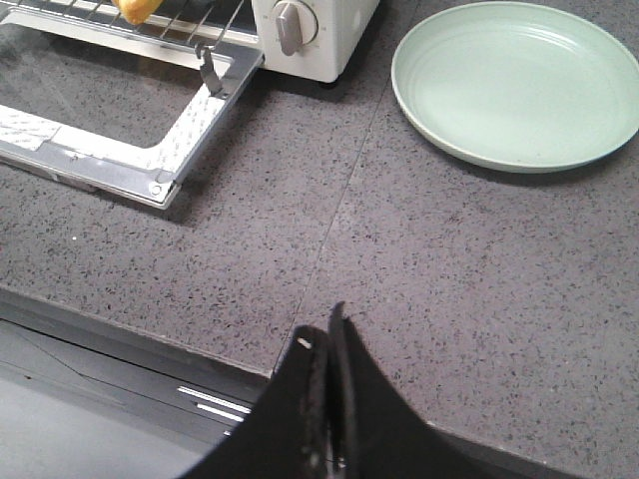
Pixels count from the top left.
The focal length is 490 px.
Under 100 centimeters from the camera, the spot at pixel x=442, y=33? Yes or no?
yes

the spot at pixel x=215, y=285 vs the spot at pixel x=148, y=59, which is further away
spot at pixel x=148, y=59

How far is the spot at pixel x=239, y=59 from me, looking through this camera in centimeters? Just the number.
40.1

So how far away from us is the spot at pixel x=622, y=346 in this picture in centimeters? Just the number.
29.8

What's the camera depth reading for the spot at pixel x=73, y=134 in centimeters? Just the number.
37.5

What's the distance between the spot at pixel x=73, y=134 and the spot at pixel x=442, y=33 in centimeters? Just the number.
32.4

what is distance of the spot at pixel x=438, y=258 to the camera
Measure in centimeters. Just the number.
33.8

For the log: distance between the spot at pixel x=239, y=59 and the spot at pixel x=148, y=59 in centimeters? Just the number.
12.1

